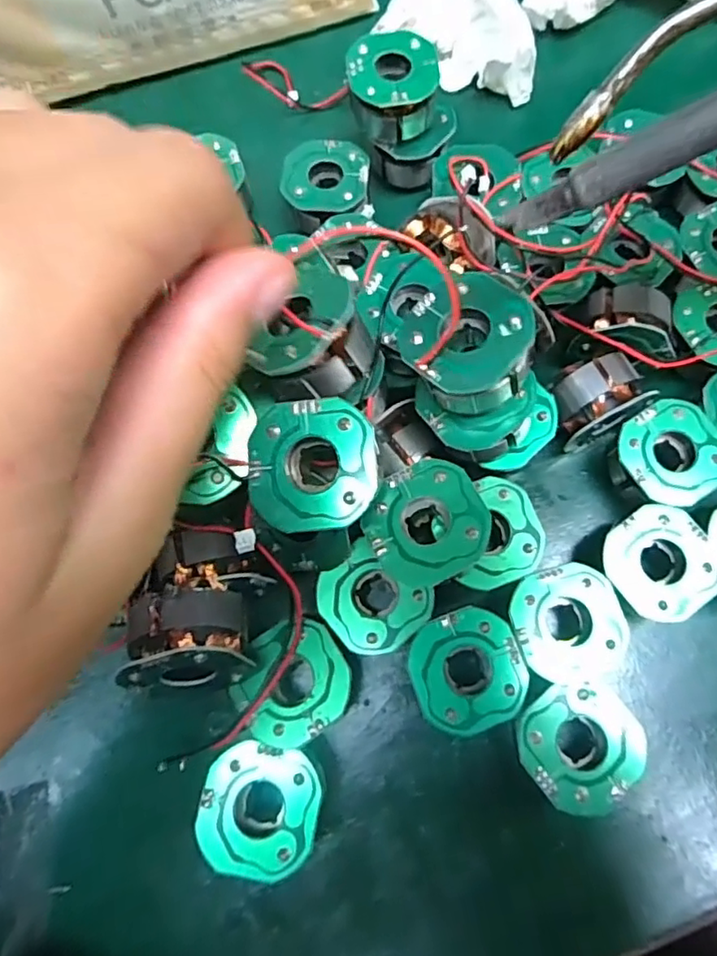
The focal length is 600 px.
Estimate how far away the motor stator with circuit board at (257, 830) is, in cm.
16.1
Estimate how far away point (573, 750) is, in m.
0.153
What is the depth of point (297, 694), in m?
0.157
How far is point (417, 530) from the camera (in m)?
0.148
